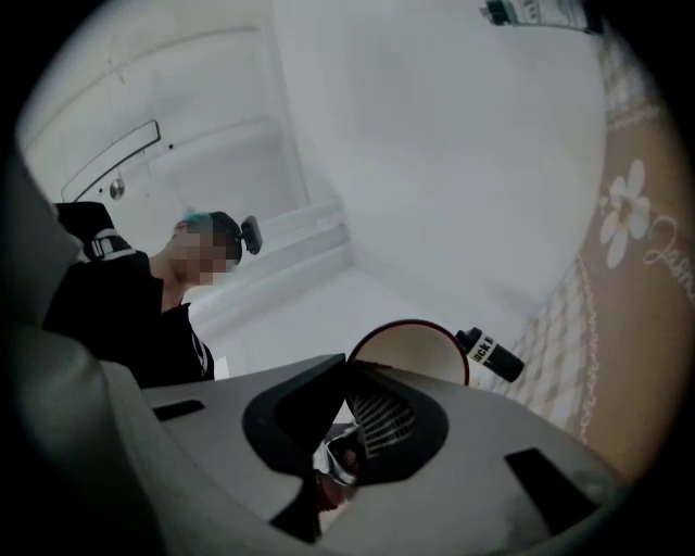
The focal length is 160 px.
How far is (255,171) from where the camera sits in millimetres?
1374

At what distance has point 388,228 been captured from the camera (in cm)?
78.1

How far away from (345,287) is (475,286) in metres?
0.76

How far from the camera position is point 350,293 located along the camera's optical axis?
3.441 ft

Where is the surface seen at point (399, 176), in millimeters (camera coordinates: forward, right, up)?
(580, 203, 392)

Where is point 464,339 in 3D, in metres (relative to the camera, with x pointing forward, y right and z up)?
(0.388, 0.329, -0.184)

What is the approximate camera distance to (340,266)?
1.24 metres

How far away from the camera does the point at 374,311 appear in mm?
907

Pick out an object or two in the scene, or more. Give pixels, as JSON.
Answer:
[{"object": "cup", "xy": [418, 349]}]

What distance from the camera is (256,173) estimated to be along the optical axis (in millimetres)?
1388

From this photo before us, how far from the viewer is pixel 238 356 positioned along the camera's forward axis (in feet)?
2.64

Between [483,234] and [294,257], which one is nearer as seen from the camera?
[483,234]

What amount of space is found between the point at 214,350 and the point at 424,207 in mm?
1435

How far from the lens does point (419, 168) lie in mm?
495

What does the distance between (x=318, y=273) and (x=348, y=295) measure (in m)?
0.29

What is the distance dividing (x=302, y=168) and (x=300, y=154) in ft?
0.39

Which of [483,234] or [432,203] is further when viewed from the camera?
[432,203]
